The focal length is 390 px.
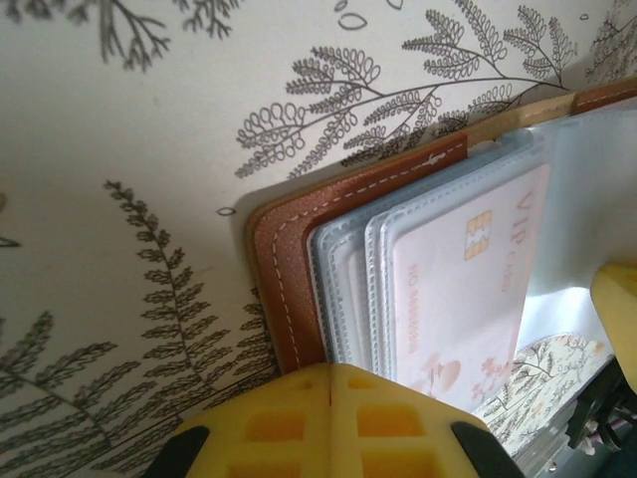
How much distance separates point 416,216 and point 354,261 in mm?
16

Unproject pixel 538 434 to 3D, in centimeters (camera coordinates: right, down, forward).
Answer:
(16.1, 14.5, 28.5)

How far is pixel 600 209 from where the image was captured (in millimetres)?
120

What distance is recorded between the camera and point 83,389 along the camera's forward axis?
6.3 centimetres

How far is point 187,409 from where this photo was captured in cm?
7.8

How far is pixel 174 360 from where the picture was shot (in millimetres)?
72

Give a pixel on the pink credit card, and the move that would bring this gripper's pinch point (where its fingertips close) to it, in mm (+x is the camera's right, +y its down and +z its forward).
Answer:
[458,289], offset (33, -22, 4)

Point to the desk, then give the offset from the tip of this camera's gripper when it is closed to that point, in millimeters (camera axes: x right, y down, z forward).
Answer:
(120, 119), offset (-29, -51, -41)

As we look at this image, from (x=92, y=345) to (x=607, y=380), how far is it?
413mm

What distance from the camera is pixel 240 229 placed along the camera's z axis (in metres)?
0.07

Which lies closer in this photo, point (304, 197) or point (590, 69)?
point (304, 197)

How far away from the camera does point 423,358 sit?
0.10 m

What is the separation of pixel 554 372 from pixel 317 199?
24.3 centimetres

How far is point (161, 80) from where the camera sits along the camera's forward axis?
0.05 meters

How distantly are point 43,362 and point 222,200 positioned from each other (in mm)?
37

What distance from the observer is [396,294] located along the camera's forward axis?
0.280 ft

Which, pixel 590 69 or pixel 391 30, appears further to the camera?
pixel 590 69

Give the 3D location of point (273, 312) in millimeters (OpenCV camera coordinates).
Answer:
(-10, 15, 78)

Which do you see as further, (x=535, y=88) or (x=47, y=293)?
(x=535, y=88)
